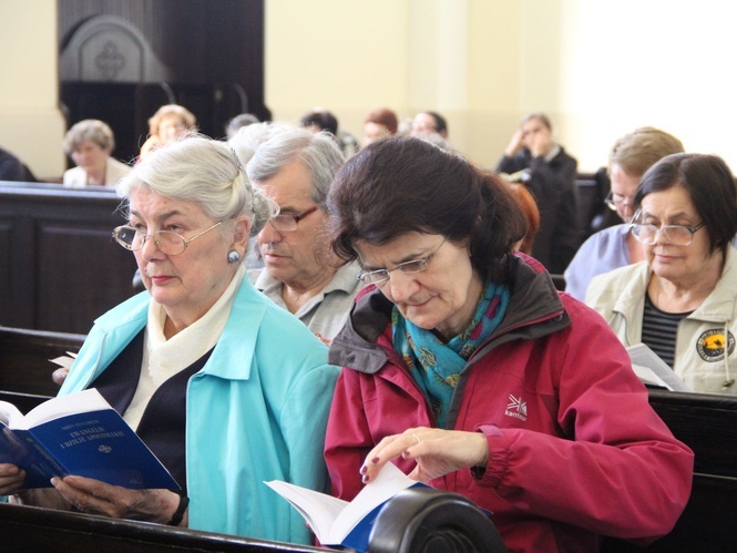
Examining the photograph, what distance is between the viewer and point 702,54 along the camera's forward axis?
1019 centimetres

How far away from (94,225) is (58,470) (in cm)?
419

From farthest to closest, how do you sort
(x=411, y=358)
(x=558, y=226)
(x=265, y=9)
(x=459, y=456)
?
(x=265, y=9) > (x=558, y=226) > (x=411, y=358) > (x=459, y=456)

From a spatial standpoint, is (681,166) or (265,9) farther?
(265,9)

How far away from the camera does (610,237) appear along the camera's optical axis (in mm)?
4313

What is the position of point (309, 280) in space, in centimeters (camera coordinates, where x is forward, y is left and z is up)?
(320, 16, -1)

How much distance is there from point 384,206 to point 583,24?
944 cm

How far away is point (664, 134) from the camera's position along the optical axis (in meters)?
4.36

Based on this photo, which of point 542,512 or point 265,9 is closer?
point 542,512

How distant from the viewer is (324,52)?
11624mm

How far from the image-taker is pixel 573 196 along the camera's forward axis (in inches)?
314

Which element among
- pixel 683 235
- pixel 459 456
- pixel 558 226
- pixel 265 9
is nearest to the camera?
pixel 459 456

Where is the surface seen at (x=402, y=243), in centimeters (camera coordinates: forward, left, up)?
(215, -6, 6)

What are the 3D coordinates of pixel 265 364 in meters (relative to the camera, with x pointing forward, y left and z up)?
(2.49, 0.22, -0.19)

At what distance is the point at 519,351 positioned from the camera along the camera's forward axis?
2.16 meters

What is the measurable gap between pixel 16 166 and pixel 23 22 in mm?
2884

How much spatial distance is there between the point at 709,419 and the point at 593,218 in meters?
6.66

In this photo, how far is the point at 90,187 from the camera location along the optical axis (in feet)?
22.2

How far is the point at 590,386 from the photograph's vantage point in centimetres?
208

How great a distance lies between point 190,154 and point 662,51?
8634 millimetres

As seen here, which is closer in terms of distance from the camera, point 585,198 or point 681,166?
point 681,166

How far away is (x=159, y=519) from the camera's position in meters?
2.39

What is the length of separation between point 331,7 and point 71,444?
9874 millimetres
